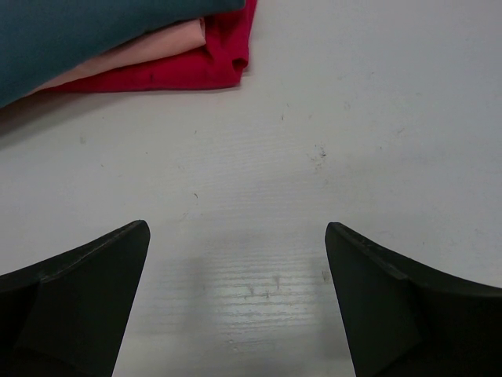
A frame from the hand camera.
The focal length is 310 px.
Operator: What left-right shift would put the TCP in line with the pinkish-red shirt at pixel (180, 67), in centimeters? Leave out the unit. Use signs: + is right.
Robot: -4.8
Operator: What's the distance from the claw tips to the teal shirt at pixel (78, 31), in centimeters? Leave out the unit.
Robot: 18.1
